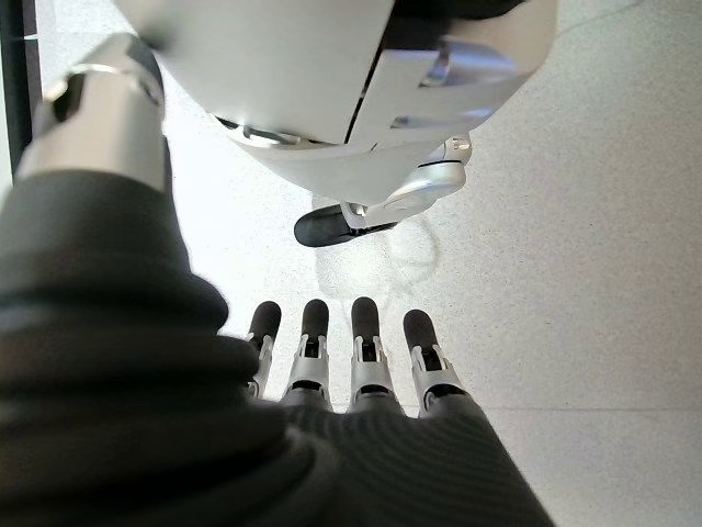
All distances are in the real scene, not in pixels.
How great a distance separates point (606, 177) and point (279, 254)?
1.898ft

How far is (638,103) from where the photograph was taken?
59.7 centimetres

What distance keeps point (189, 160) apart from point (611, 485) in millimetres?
956

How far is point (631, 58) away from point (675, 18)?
10.9cm

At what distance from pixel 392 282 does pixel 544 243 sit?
0.270 metres

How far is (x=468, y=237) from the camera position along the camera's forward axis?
60.9 centimetres

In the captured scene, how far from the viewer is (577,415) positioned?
0.623m

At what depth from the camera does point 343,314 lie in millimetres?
625

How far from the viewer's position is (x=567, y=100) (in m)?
0.599

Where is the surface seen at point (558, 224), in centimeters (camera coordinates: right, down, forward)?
(39.9, -3.2, 60.3)

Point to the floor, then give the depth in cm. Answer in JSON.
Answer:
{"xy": [591, 219], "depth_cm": 60.1}

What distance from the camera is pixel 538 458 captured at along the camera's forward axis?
61.9cm

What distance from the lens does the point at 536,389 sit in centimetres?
62.6

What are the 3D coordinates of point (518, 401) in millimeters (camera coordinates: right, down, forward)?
(341, 283, 626)

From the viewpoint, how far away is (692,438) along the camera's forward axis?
24.68 inches
